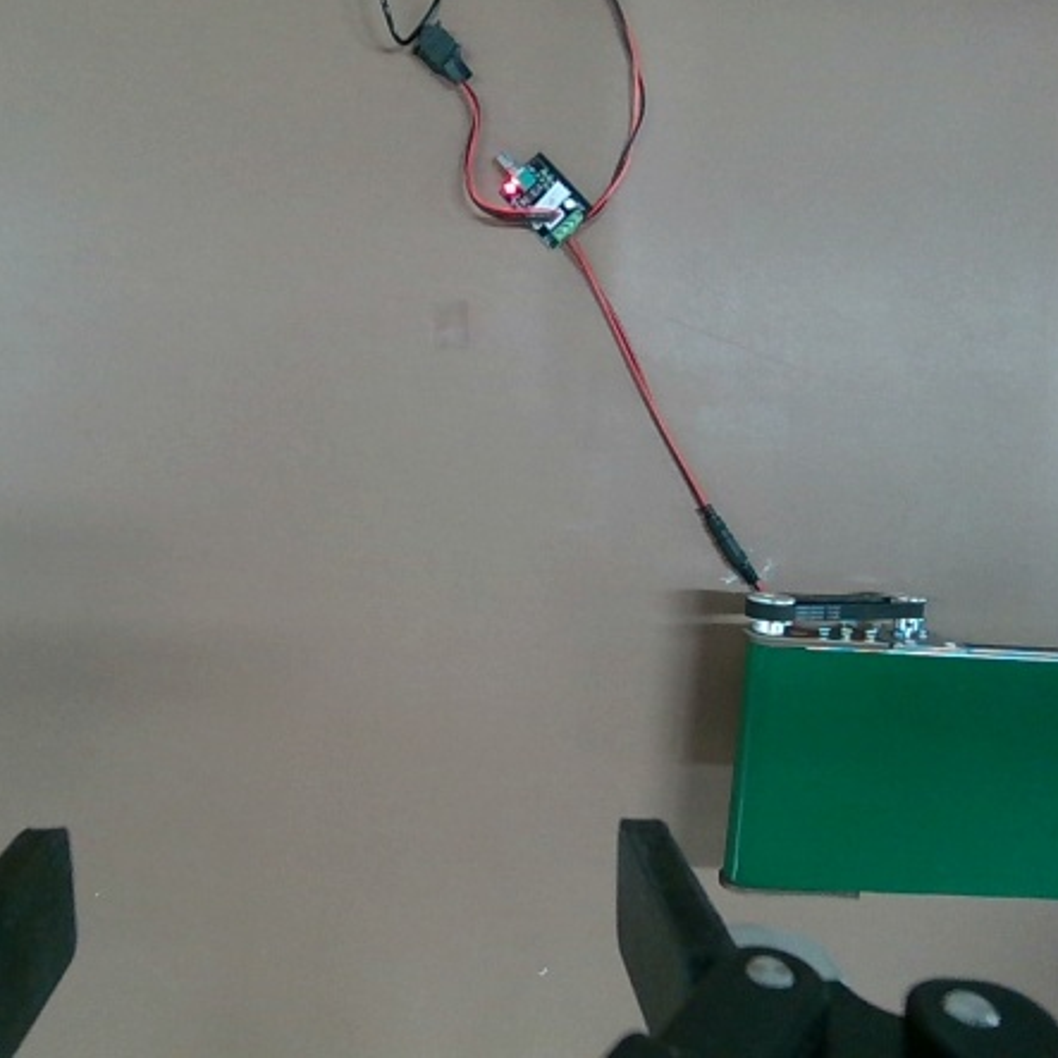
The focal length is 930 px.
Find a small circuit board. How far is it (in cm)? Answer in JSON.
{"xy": [531, 185], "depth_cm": 56.8}
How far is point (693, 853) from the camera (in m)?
0.621
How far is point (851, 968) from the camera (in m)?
0.634
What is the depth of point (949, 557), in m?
0.606
